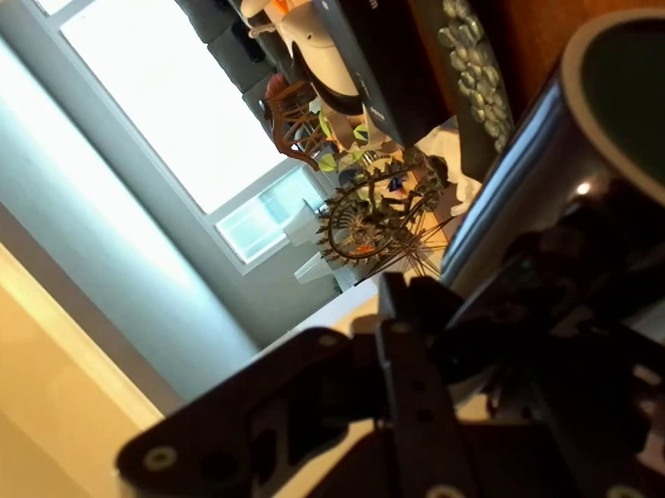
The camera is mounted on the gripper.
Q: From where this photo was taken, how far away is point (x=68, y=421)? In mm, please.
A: 1907 mm
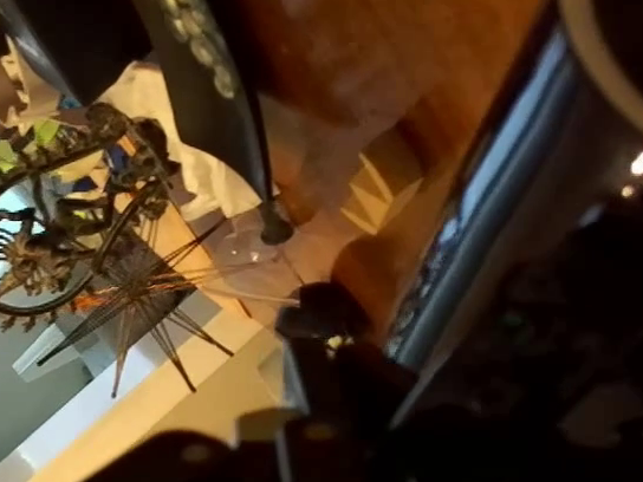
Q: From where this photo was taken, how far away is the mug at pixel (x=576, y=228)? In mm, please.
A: 119 mm
